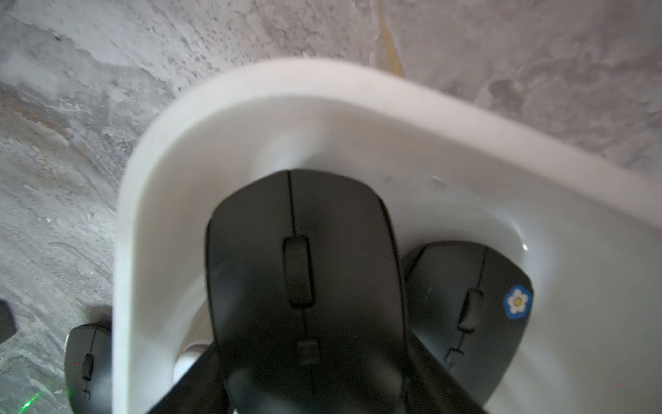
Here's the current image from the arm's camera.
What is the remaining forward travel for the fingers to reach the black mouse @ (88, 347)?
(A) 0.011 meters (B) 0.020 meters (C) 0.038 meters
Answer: C
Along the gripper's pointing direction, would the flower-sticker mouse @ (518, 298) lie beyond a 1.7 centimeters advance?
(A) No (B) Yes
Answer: A
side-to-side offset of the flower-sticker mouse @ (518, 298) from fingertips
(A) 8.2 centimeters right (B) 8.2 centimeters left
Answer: A
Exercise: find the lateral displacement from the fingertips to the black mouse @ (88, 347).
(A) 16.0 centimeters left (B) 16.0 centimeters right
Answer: A
